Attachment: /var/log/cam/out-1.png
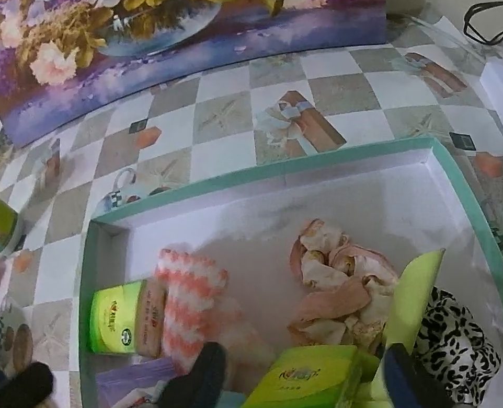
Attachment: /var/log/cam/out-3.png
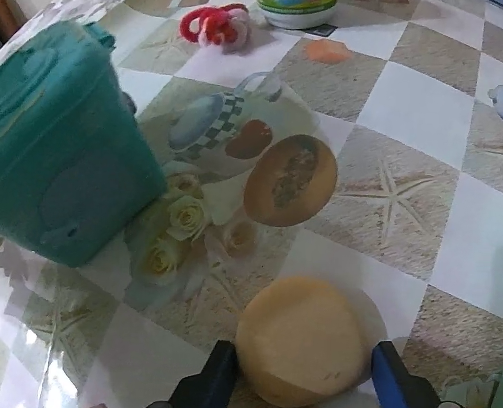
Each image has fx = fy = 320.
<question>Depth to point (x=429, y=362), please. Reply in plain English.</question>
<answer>11 cm or so.</answer>
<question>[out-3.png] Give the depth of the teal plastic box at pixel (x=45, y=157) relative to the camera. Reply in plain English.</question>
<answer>It's about 9 cm away.</answer>
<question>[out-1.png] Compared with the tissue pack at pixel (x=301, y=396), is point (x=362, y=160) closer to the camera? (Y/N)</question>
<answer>N</answer>
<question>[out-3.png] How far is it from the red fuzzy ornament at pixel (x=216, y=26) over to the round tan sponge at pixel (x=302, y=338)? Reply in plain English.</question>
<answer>Around 19 cm, point to point.</answer>
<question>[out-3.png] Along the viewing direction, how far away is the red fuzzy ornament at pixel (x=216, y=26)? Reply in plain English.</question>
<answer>Around 19 cm.</answer>
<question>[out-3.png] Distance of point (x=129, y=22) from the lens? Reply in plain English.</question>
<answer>Depth: 25 cm.</answer>
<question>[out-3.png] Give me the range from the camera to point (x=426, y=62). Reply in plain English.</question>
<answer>The camera is 18 cm from point (x=426, y=62).</answer>
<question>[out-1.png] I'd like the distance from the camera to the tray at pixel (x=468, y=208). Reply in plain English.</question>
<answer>Roughly 19 cm.</answer>
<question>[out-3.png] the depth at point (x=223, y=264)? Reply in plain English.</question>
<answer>I'd estimate 14 cm.</answer>
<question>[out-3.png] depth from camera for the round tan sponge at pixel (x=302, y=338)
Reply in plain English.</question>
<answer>Roughly 11 cm from the viewpoint.</answer>
